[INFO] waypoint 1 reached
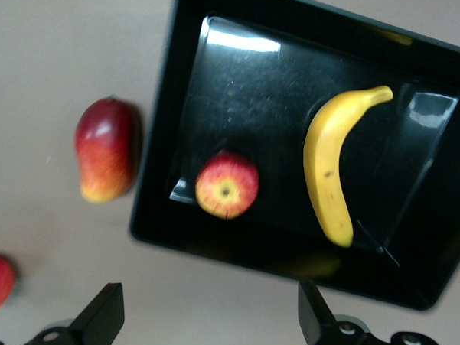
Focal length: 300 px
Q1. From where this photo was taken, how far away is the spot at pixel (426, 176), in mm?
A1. 348

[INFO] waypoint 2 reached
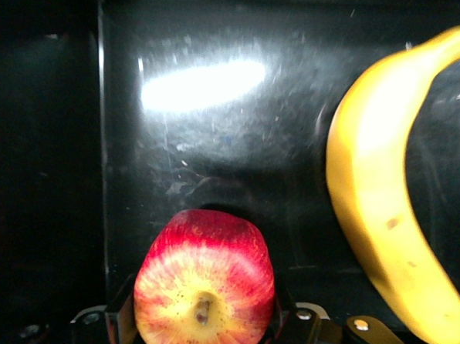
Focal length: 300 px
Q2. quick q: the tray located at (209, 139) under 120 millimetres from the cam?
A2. No.

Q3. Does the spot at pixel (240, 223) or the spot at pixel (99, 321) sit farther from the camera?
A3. spot at pixel (240, 223)

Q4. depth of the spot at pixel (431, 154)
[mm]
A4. 190

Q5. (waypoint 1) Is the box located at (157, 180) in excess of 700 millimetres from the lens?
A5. No.

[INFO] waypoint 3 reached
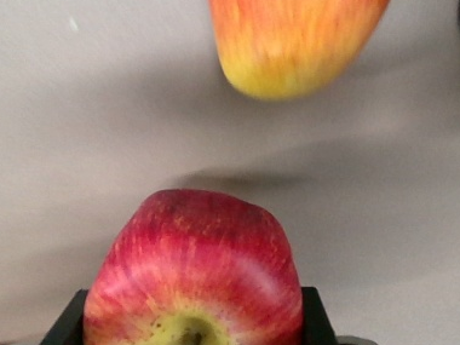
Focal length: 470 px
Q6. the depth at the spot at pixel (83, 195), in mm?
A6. 200

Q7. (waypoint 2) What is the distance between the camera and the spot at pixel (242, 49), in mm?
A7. 181

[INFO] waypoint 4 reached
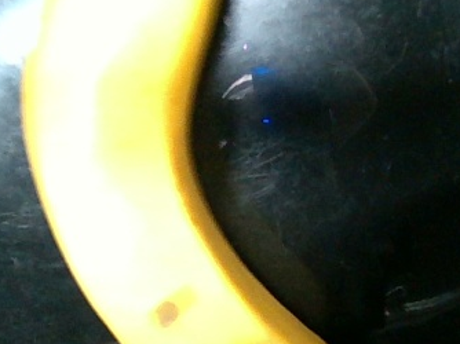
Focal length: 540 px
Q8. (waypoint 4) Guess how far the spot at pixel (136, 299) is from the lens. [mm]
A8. 136

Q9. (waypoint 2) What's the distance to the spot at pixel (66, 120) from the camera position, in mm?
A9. 157

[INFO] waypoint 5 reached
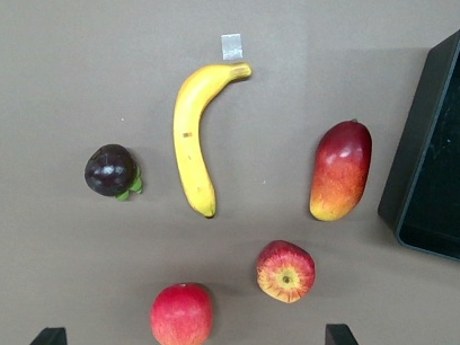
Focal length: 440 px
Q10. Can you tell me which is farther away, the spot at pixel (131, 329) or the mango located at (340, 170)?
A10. spot at pixel (131, 329)

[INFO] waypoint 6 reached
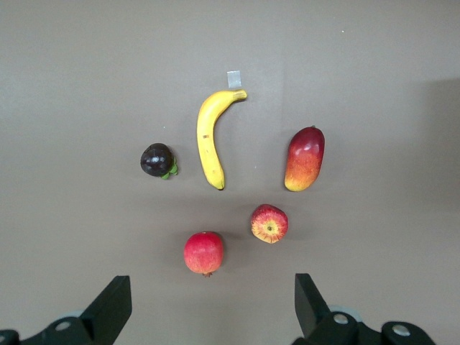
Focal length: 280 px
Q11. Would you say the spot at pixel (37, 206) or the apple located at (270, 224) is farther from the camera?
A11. spot at pixel (37, 206)

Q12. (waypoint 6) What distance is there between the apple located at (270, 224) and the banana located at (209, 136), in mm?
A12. 190

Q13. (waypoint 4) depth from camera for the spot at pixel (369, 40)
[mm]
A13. 143

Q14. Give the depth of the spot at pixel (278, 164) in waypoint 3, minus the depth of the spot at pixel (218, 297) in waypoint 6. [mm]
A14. -398

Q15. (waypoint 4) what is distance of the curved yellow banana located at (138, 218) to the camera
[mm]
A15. 134

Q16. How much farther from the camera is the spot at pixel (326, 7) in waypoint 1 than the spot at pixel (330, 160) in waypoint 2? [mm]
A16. 34

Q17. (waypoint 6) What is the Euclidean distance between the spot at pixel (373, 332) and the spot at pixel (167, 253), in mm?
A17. 523

